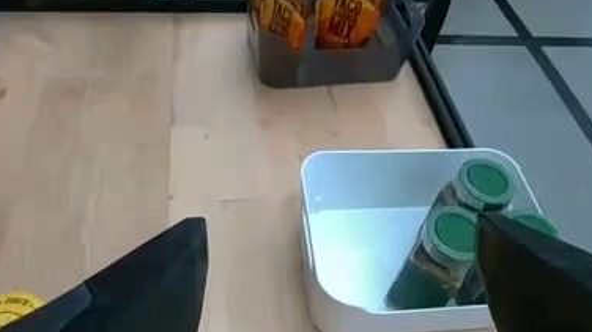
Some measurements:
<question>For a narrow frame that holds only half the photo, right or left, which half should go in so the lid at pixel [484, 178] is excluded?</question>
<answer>Left</answer>
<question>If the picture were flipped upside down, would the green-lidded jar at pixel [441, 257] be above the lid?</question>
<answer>Yes</answer>
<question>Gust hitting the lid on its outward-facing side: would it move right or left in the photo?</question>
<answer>Left</answer>
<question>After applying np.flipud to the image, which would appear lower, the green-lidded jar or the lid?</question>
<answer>The lid</answer>
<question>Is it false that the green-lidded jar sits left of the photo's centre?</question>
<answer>Yes</answer>
